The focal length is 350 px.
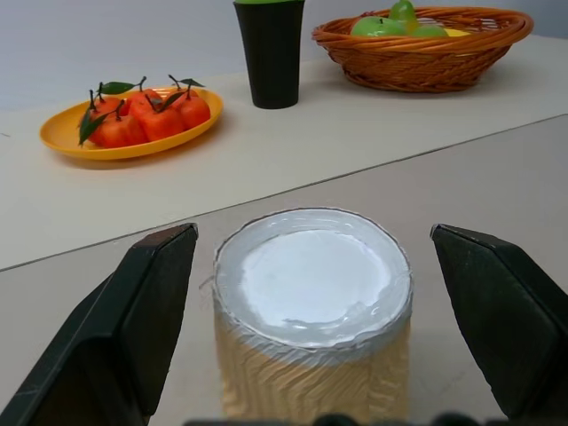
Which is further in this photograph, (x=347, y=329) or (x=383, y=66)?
(x=383, y=66)

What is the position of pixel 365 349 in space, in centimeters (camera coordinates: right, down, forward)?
(1.8, 3.1, 7.8)

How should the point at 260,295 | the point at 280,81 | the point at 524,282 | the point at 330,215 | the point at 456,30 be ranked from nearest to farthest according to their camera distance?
the point at 524,282 → the point at 260,295 → the point at 330,215 → the point at 280,81 → the point at 456,30

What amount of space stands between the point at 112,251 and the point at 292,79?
30.0cm

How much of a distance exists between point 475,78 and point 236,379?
48.4cm

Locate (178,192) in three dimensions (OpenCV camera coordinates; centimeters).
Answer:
(-9.0, -1.8, 29.9)

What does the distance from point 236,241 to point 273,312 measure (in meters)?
0.031

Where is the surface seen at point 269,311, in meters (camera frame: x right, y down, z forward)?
(-0.004, 0.024, 0.085)

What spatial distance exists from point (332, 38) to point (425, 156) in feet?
0.710

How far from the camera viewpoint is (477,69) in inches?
16.54

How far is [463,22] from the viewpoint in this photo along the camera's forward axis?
0.536 meters

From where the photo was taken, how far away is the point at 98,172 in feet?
1.121

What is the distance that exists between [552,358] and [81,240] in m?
0.269

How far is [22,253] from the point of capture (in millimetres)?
241

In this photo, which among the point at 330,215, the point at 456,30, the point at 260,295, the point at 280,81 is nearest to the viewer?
the point at 260,295

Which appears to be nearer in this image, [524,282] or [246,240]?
[524,282]

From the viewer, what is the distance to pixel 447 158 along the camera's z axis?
0.310 m

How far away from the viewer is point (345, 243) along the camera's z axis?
106 mm

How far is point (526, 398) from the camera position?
0.063m

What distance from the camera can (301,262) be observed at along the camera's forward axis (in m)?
0.099

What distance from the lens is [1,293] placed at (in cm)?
21.0

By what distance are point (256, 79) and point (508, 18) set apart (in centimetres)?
35.4

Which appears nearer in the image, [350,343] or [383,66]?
[350,343]
